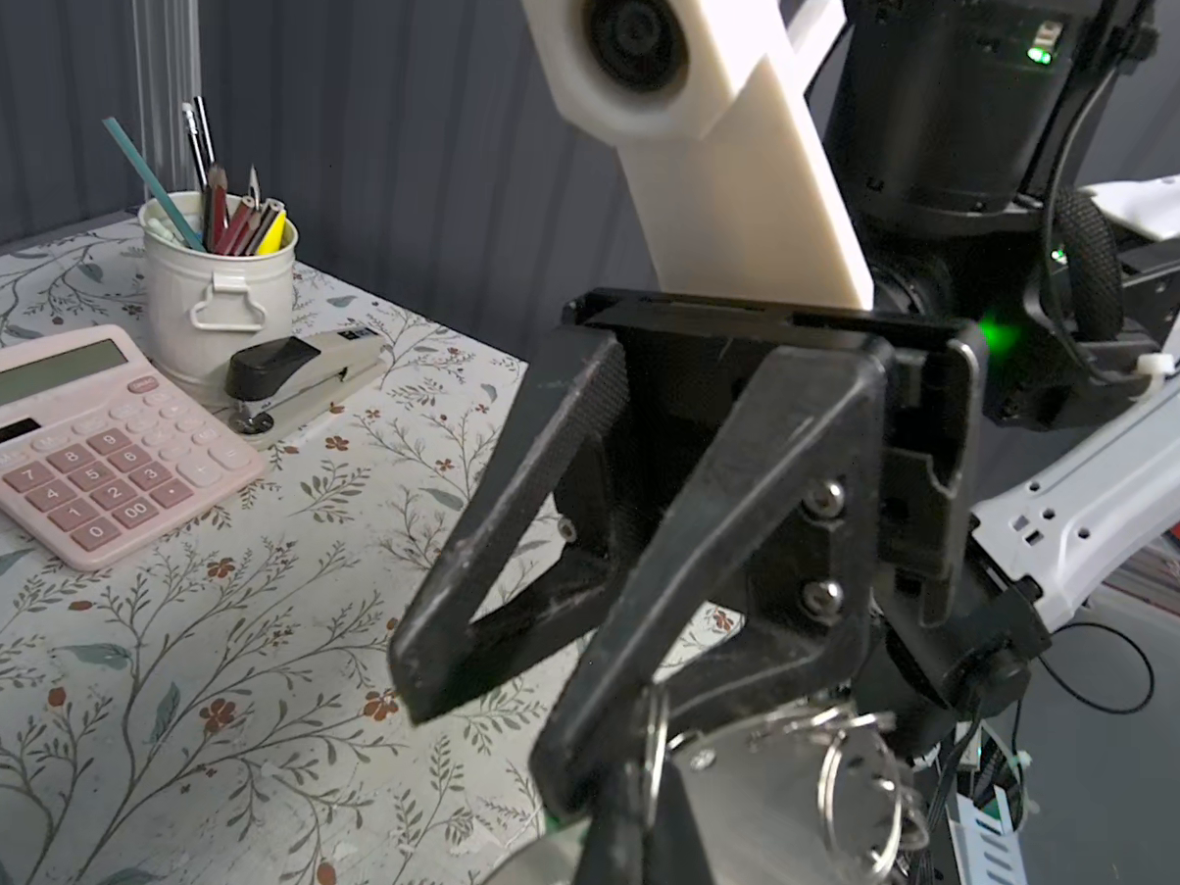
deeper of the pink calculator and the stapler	The stapler.
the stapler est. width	5.9 cm.
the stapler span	12.3 cm.
